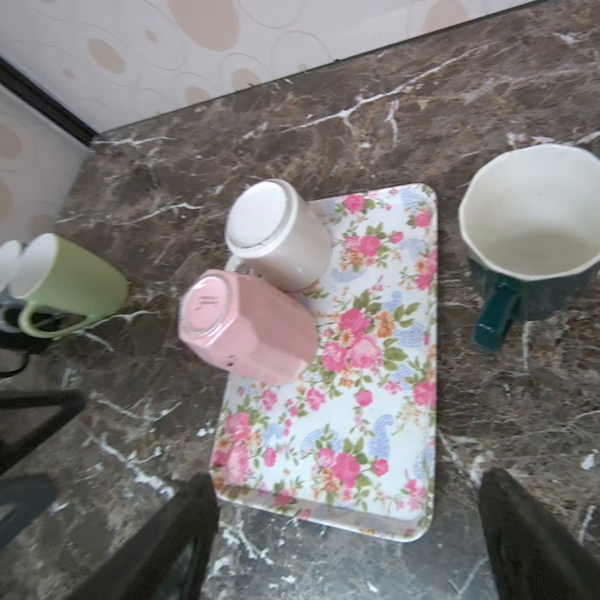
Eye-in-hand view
Is the white mug at (x=275, y=236) inside a full-height crop that spans from the image's left edge to the gripper?
yes

After a quarter turn clockwise of the image, which of the pink mug at (x=248, y=330) or the white mug at (x=275, y=236) lies closer to the right edge?
the white mug

If the image is read out row by row starting from the top, is the white mug at (x=275, y=236) reached after the pink mug at (x=248, y=330)?
no

